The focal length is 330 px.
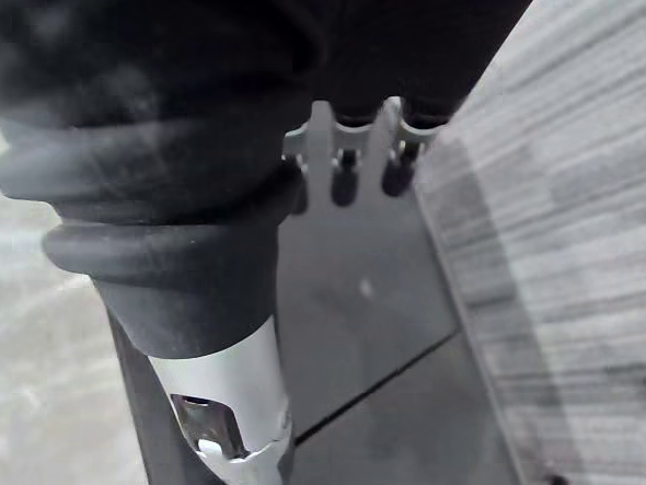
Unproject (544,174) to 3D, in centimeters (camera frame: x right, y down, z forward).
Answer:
(34.5, -10.5, 52.3)

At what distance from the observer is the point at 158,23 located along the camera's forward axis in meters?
0.04

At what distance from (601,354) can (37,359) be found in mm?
653

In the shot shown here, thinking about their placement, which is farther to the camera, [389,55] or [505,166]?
[505,166]

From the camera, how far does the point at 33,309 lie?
0.461 ft

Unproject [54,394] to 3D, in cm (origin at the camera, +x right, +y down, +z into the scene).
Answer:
(-11.3, 6.4, 13.5)

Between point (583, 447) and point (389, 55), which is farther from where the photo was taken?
point (583, 447)

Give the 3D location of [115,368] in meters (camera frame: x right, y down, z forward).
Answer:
(-0.098, 0.060, 0.154)

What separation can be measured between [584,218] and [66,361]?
617mm

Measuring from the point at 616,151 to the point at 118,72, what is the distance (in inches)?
24.20

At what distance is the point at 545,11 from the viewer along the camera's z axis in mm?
504

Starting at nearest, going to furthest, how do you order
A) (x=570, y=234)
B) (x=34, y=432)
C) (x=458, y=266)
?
1. (x=34, y=432)
2. (x=570, y=234)
3. (x=458, y=266)

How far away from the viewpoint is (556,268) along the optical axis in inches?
20.55

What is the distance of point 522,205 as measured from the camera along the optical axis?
54.7 centimetres

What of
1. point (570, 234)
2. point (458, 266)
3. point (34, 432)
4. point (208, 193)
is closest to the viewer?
point (208, 193)

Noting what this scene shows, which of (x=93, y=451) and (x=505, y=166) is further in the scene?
(x=505, y=166)

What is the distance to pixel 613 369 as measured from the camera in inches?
19.01

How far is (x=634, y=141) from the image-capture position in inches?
17.72

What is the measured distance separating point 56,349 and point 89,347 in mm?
12

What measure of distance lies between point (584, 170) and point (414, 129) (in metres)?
0.53

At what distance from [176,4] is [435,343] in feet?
1.27

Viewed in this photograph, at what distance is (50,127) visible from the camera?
1.69 inches

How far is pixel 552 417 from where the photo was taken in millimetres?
539
